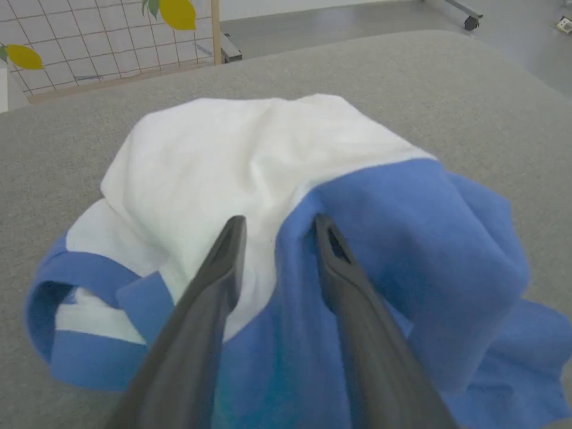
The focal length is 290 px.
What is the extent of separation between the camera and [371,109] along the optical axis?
265 millimetres

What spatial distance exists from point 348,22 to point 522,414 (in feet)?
3.937

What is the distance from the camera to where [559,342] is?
0.158m

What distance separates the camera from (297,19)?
95.8 cm

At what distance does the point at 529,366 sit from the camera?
163 mm

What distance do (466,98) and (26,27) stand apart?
776mm

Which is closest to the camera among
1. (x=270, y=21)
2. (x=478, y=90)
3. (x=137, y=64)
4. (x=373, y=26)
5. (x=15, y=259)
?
(x=15, y=259)

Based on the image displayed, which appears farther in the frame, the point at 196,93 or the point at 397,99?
the point at 397,99

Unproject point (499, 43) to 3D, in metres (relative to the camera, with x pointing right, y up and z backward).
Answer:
(0.899, 0.721, -1.214)

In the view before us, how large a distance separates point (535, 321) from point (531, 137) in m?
0.215

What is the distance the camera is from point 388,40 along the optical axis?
36.6 centimetres

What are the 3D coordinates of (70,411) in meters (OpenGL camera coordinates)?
(-0.086, -0.078, -0.109)

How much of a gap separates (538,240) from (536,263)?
2.2 cm

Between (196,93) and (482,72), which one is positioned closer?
(196,93)

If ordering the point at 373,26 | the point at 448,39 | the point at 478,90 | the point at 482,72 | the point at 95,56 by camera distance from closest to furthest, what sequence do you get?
the point at 478,90
the point at 482,72
the point at 448,39
the point at 95,56
the point at 373,26

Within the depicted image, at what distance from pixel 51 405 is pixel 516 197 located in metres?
0.318

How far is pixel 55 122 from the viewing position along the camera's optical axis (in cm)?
19.8

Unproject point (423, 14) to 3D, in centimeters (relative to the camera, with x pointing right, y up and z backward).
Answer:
(57.6, 83.6, -119.5)

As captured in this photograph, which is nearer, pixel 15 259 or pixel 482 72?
pixel 15 259

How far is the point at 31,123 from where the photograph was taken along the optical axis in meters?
0.195

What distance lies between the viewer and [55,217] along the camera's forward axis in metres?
0.150

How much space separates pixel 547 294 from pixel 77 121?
1.148 feet

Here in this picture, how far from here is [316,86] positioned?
27.1cm
